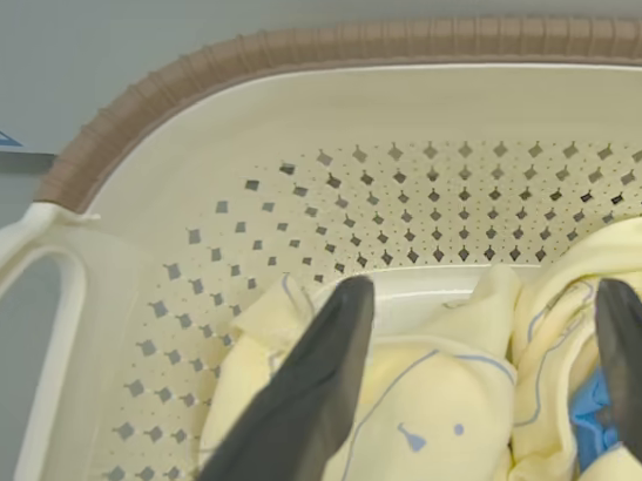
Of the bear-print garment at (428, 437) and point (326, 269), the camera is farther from point (326, 269).
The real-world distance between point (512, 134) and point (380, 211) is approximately 5.8 cm.
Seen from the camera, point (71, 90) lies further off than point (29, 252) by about 8.7 cm.
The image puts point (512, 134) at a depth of 17.7 cm.
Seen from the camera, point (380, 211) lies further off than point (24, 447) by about 5.8 cm.
